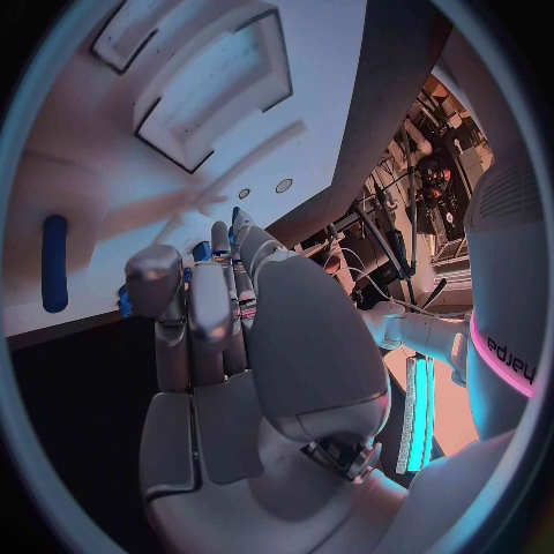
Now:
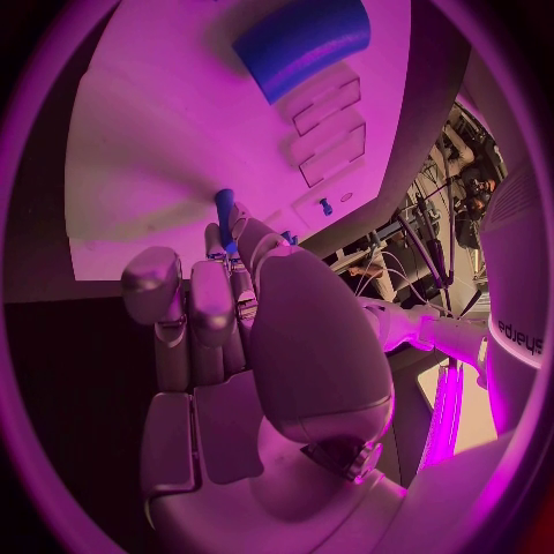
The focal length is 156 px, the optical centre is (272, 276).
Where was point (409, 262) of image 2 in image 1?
[367, 254]
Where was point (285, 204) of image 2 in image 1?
[184, 207]
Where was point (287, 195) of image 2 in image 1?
[180, 193]
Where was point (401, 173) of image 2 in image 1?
[361, 156]
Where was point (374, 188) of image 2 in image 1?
[326, 174]
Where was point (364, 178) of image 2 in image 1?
[309, 157]
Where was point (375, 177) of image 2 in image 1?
[327, 157]
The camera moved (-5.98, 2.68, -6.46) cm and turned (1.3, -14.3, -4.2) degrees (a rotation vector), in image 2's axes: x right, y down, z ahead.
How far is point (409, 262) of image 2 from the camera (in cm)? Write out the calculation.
Match in image 1: (367, 254)
Lens distortion: too large to triangulate
Depth ~ 117.8 cm
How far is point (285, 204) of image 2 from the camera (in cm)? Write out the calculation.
Match in image 1: (184, 207)
Lens distortion: too large to triangulate
Depth ~ 20.0 cm
